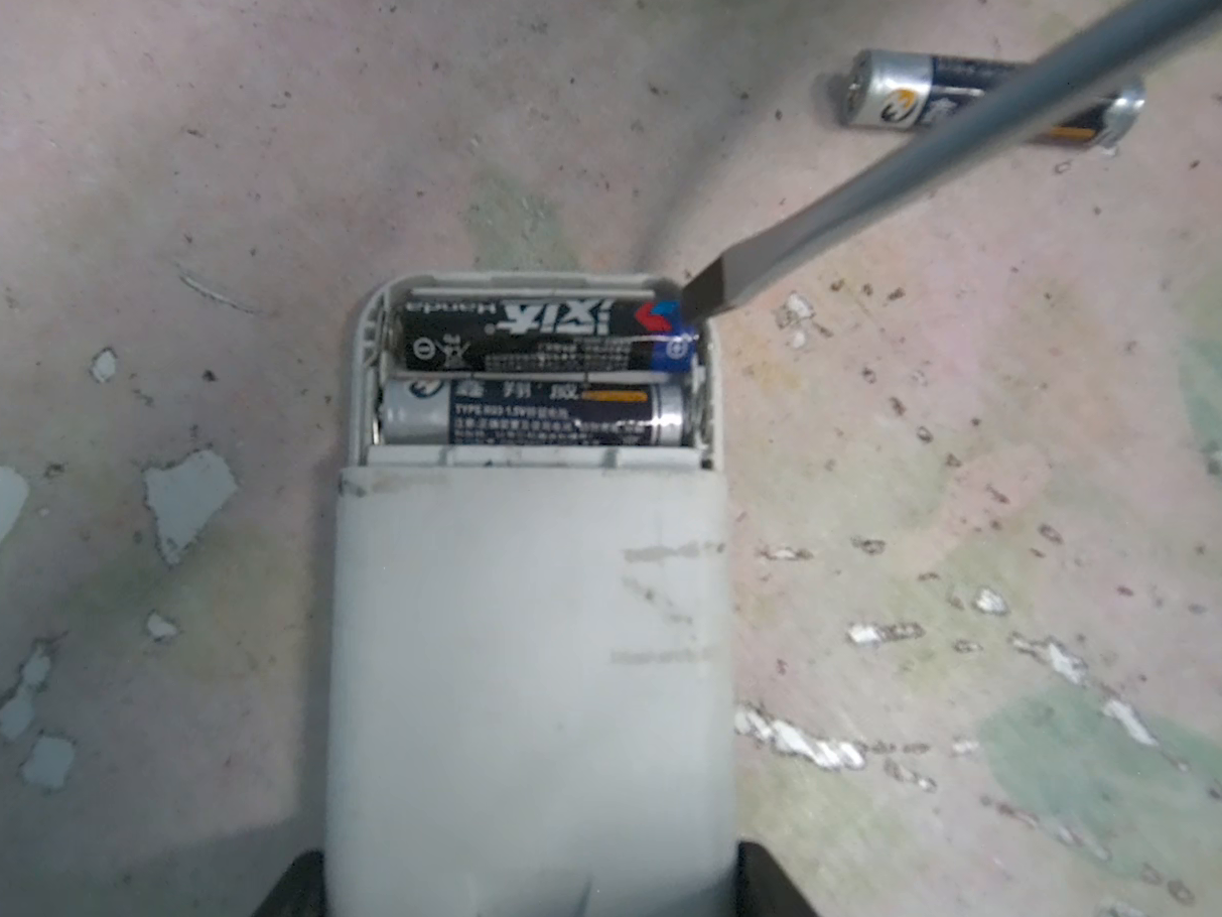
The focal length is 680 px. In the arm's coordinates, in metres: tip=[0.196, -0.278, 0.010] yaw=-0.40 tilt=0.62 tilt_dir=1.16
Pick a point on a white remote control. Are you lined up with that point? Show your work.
White remote control: pixel (527, 662)
Spot straight below the gripper: (518, 878)
Error right in the image ≈ 0.001 m
Error up in the image ≈ 0.028 m
Image right, in the arm's axes = (cos(yaw), sin(yaw)) = (cos(-0.40), sin(-0.40)) = (0.921, -0.389)
Image up, in the arm's axes = (-sin(yaw), cos(yaw)) = (0.389, 0.921)
Move = error right × image right + error up × image up = 0.001 × (0.921, -0.389) + 0.028 × (0.389, 0.921) = (0.012, 0.025) m
Goal = tip + move = (0.196, -0.278) + (0.012, 0.025) = (0.208, -0.253) m
Distance to move = √(0.012² + 0.025²) = 0.028 m
Lined up (within 0.02 m)? 0.028 ≥ 0.02, so no
